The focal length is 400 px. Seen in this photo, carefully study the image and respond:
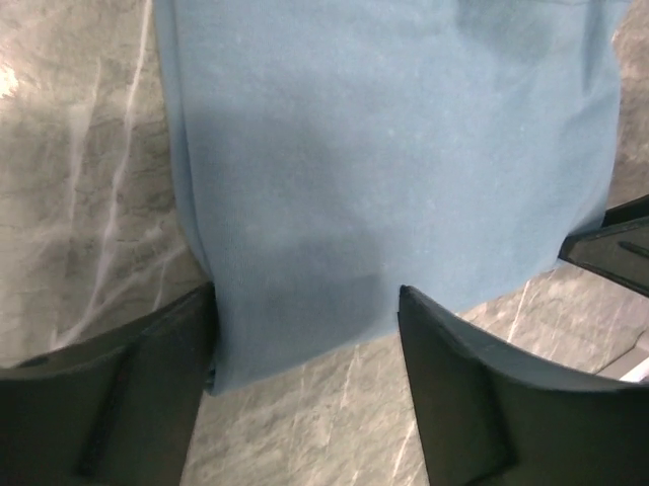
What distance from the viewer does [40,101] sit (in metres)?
0.110

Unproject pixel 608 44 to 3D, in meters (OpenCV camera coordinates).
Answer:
(0.182, -0.129, 0.250)

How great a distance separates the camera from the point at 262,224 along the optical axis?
0.143 meters

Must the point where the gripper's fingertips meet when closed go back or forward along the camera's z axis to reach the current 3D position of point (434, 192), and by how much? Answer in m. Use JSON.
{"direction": "forward", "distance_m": 0.040}

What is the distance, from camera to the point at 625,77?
1.049 feet

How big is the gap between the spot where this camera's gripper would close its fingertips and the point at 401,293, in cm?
3.5

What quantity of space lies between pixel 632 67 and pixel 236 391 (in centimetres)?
39.1

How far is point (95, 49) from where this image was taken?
0.376ft

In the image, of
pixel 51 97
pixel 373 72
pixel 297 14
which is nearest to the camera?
pixel 51 97

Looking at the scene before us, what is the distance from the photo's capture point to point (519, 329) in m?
0.305

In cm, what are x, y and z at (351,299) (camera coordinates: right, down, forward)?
(1.2, 2.3, 17.0)

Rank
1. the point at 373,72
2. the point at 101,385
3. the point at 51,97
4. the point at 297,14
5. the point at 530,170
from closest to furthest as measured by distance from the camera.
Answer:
the point at 101,385 < the point at 51,97 < the point at 297,14 < the point at 373,72 < the point at 530,170

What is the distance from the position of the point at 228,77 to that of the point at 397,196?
0.086m

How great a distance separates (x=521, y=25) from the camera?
0.200 meters

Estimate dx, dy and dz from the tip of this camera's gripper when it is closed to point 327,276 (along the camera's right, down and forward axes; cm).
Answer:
(0.8, -0.5, 1.2)

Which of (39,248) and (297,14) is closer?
(39,248)

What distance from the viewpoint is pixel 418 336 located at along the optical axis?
118 millimetres

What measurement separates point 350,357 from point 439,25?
0.531 ft

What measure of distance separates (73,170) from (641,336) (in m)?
0.624

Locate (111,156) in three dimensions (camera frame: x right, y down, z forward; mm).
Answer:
(-66, -28, 123)

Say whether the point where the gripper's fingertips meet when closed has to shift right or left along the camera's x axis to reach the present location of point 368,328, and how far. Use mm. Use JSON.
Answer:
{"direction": "right", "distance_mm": 26}

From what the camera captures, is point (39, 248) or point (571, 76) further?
point (571, 76)

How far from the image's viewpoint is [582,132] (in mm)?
250

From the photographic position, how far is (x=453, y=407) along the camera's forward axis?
8.7 cm

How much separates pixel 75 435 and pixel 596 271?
0.291 meters

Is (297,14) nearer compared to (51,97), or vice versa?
(51,97)

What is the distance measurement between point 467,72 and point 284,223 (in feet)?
0.392
